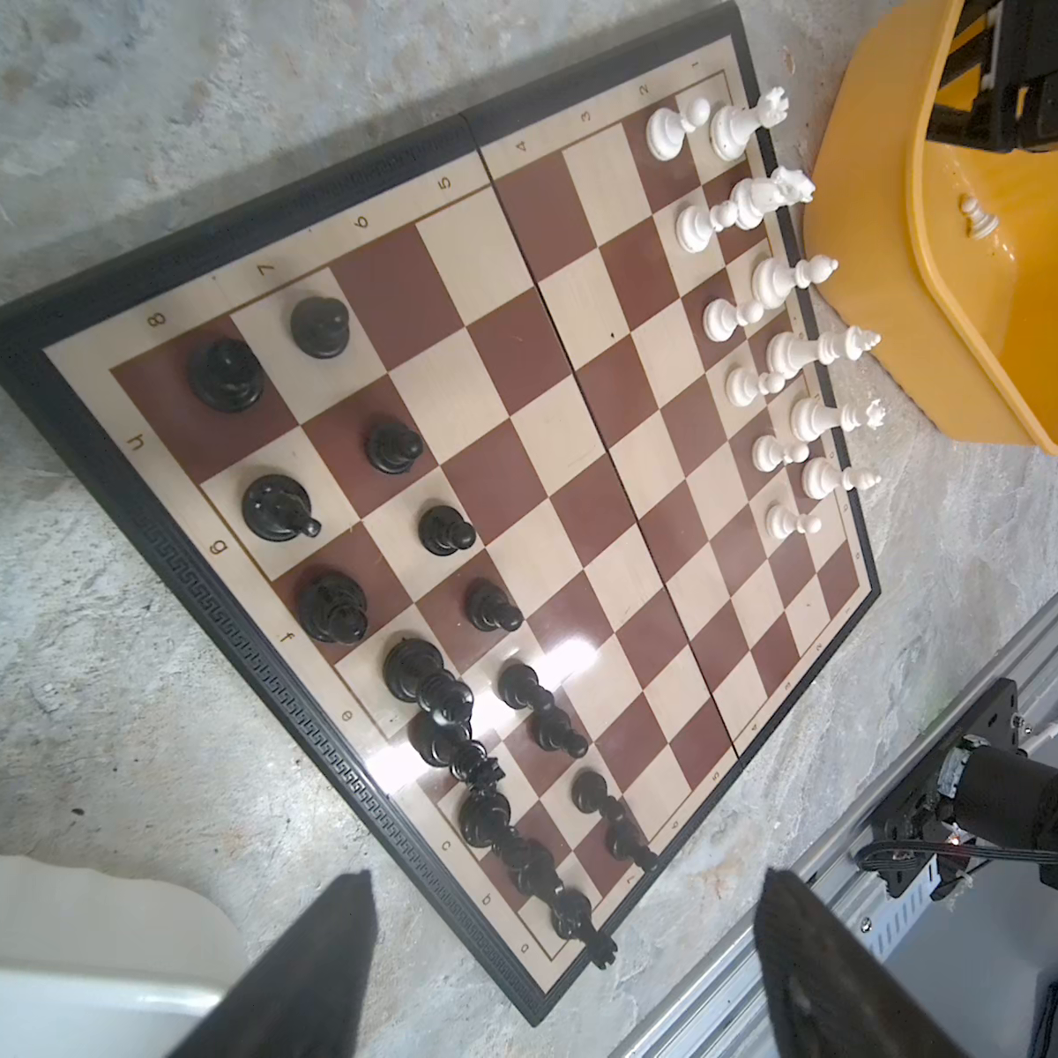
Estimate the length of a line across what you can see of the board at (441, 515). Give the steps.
Real size ≈ 28.7 cm
Endpoints: (246, 677), (790, 227)
Size in pixels = √((790 - 246)² + (677 - 227)²) = 706 px
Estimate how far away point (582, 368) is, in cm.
22.5
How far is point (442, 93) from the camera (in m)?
0.202
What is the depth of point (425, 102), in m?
0.199
